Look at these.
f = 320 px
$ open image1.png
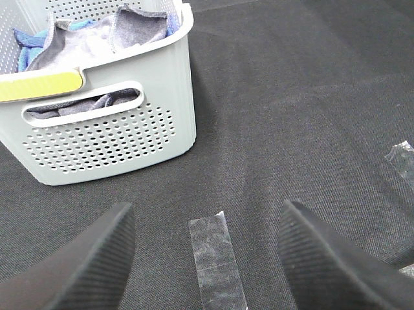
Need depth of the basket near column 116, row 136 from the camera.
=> 37.6 centimeters
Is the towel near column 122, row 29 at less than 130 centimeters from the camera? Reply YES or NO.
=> YES
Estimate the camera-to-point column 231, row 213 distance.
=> 39.0 centimeters
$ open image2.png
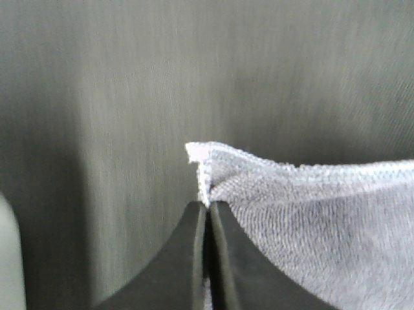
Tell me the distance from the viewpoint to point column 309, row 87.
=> 21.4 centimeters
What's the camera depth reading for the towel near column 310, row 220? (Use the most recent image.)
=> 17.3 centimeters
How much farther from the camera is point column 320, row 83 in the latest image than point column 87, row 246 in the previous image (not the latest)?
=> 12.9 centimeters
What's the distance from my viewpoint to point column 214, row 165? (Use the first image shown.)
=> 44.1 centimeters
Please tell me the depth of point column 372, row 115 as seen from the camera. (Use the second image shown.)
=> 20.3 centimeters
